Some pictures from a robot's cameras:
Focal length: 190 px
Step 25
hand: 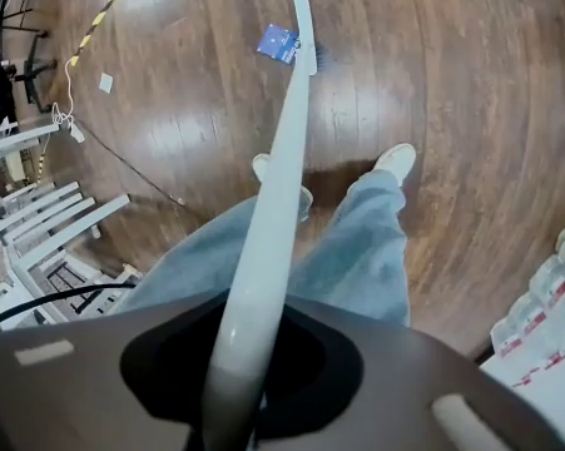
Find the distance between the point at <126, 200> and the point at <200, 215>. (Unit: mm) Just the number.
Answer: 549
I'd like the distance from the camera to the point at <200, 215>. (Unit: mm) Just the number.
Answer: 868
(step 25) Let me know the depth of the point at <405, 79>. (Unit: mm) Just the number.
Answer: 434
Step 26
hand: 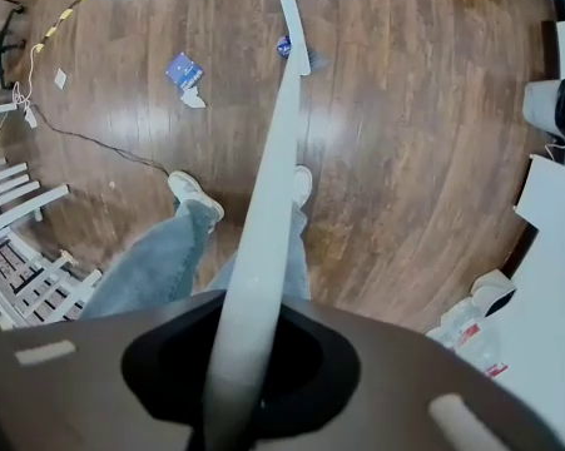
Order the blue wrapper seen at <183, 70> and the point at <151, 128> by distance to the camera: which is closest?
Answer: blue wrapper seen at <183, 70>
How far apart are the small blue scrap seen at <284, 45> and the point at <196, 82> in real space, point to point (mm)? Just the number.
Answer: 319
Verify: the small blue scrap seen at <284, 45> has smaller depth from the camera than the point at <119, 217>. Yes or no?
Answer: yes
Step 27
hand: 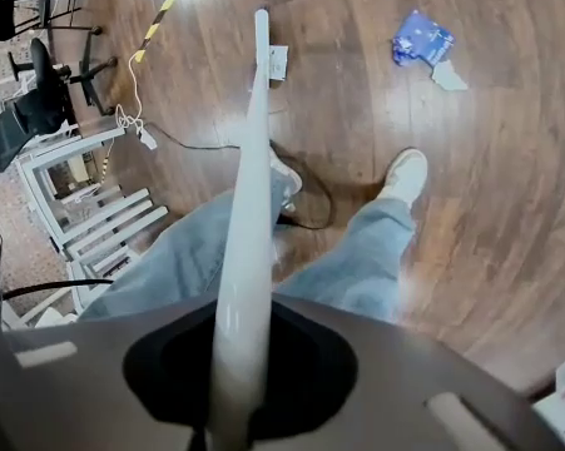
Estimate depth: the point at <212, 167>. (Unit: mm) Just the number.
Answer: 799
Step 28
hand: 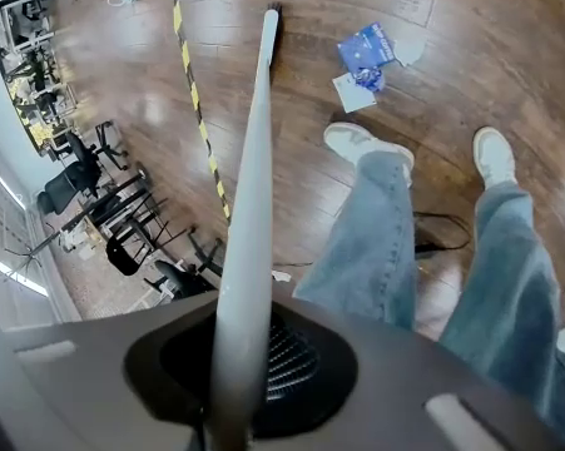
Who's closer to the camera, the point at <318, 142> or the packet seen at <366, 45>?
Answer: packet seen at <366, 45>
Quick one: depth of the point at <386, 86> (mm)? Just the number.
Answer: 385
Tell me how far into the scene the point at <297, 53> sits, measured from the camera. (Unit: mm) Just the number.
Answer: 406
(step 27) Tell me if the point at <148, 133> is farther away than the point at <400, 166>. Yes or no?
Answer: yes
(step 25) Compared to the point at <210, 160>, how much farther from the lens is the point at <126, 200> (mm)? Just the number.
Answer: 202
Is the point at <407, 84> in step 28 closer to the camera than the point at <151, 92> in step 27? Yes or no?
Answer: yes
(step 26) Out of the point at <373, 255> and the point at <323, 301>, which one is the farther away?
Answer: point at <323, 301>
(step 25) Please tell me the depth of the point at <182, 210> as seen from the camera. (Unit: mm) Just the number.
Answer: 879
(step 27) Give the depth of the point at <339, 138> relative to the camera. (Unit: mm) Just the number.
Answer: 517
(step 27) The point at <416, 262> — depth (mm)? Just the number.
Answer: 639
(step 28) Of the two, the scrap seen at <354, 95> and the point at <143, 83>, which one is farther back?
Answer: point at <143, 83>
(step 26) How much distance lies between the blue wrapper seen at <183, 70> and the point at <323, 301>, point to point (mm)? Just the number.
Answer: 1210
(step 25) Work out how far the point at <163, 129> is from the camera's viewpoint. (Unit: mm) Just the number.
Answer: 643
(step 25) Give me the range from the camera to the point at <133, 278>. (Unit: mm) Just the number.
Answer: 1456
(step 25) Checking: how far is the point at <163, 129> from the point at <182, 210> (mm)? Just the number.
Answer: 417
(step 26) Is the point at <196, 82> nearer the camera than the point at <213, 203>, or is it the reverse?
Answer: point at <196, 82>
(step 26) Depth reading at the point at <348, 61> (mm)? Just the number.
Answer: 449
